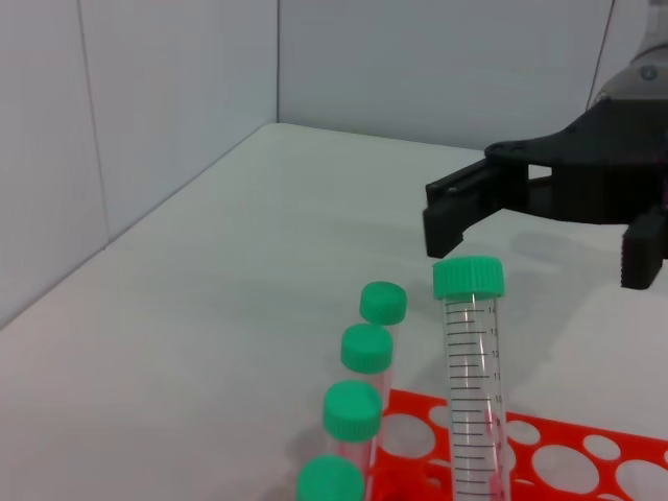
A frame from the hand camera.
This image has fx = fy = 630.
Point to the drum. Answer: No drum in view, so I can't say.
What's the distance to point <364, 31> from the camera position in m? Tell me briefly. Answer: Point <364, 31> sits about 0.748 m away.
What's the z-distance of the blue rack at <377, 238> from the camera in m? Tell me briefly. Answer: No blue rack in view, so I can't say.
